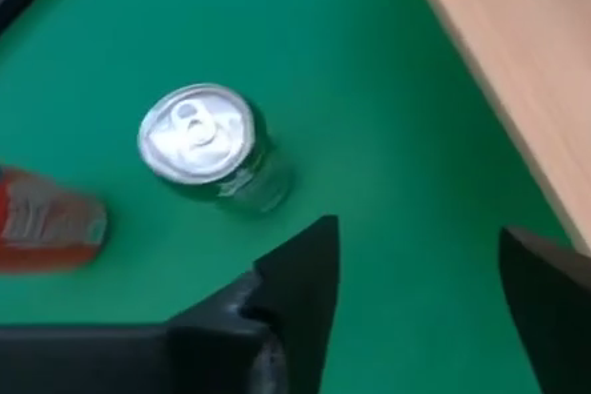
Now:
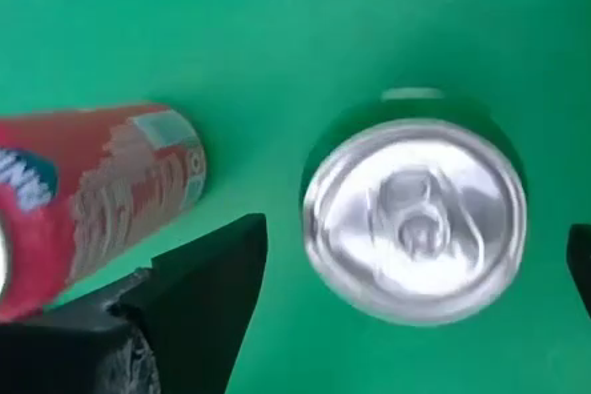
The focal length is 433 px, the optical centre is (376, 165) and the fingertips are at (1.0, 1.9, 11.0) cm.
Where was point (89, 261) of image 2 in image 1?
[18, 227]
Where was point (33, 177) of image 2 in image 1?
out of view
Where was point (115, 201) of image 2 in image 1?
[36, 202]
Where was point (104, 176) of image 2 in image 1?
[30, 185]
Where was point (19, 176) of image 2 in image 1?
out of view
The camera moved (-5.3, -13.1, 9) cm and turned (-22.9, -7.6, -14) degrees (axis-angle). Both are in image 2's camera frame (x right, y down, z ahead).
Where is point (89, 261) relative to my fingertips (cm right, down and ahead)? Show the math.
Match in image 1: (18, 227)
Lens distortion: small
Corrected for the turn = (18, 227) rotated by (22.9, 7.6, 14) degrees = (104, -26)
Parallax in y = -26 - 261 = -287 px
Pixels from centre = -26 - 165 = -191 px
Depth = (focal length · move down - pixels from centre · move ahead) / parallax = (433 · (-13.1) - (-191) · 9) / (-287) = (-5672.3 - (-1719)) / (-287) = -3953.3 / (-287) = 13.8 cm
Right of the camera ≈ -9.3 cm
Down from the camera ≈ 3.1 cm
From the fingertips = (right, down, depth) - fingertips = (-9.3, 3.1, 13.8) - (1.0, 1.9, 11.0) = (-10.3, 1.2, 2.8) cm
Between the fingers? no
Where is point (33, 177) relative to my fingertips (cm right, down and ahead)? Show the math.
Match in image 1: out of view, so can't triangulate
Depth by eye ≈ 12.2 cm
Right of the camera = (x - centre x) · depth / focal length = (33 - 376) · 12.2 / 433 = -9.7 cm
Down from the camera = (y - centre y) · depth / focal length = (177 - 165) · 12.2 / 433 = 0.3 cm
From the fingertips = (right, down, depth) - fingertips = (-9.7, 0.3, 12.2) - (1.0, 1.9, 11.0) = (-10.7, -1.6, 1.2) cm
Between the fingers? no
